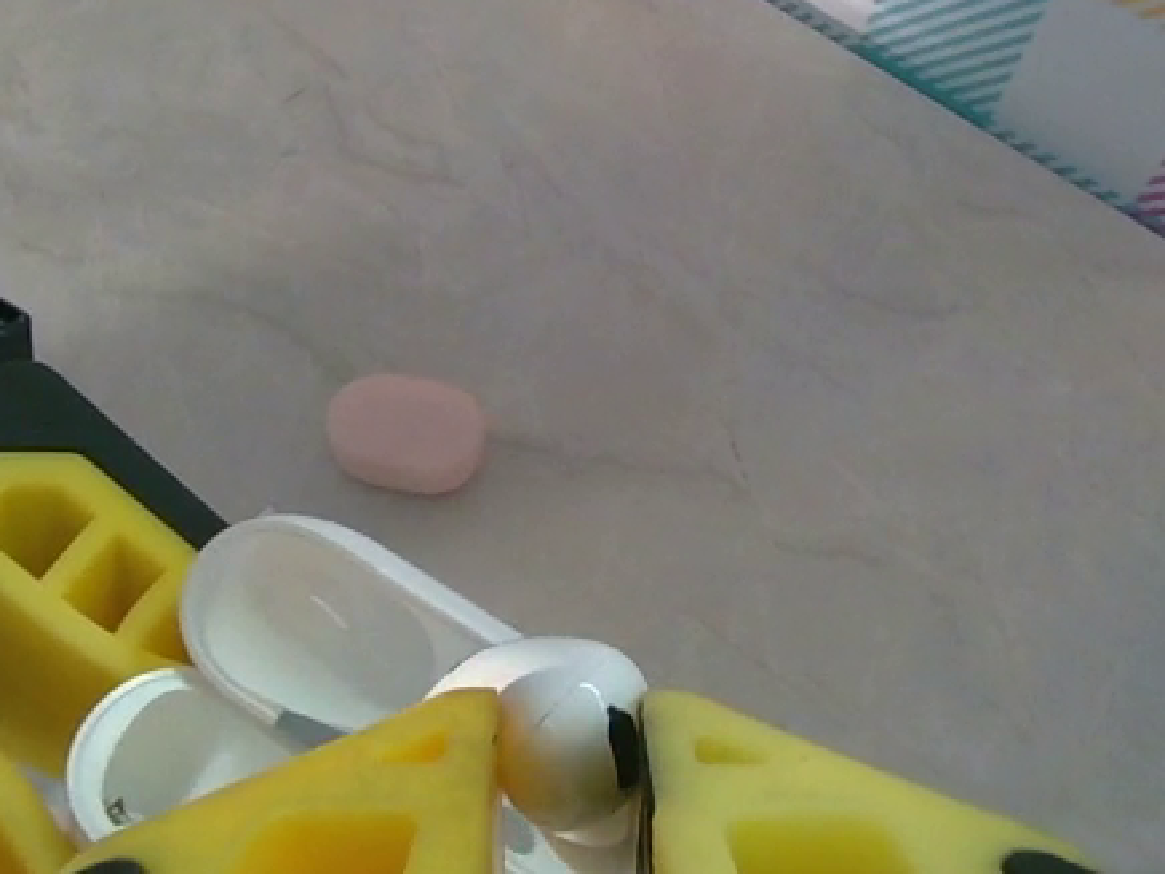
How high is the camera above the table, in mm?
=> 359 millimetres
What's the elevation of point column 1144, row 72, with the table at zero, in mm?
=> 56 millimetres
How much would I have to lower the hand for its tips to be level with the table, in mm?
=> 264 millimetres
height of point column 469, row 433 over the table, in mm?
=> 24 millimetres
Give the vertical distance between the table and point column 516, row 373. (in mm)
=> 0 millimetres
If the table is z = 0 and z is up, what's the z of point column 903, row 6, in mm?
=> 25 millimetres
